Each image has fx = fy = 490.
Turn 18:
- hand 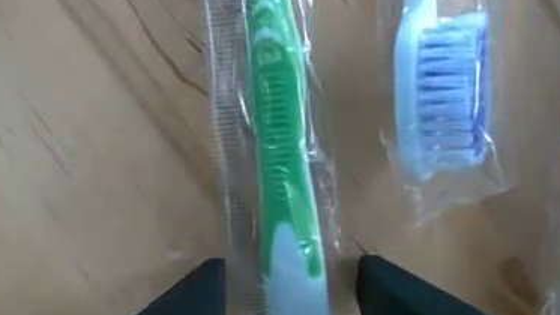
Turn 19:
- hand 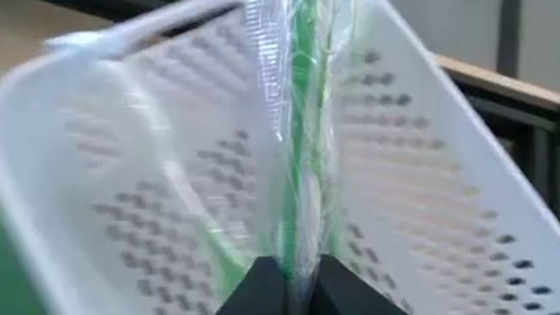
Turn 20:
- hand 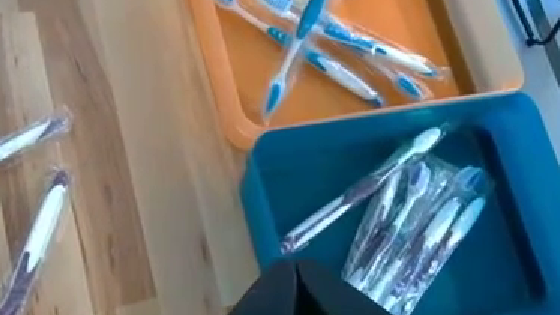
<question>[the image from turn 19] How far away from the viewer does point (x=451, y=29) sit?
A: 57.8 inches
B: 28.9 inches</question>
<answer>A</answer>
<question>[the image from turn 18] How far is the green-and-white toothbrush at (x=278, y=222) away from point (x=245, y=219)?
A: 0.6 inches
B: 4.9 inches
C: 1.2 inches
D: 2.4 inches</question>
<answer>A</answer>
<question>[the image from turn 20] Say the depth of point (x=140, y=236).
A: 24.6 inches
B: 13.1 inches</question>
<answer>B</answer>
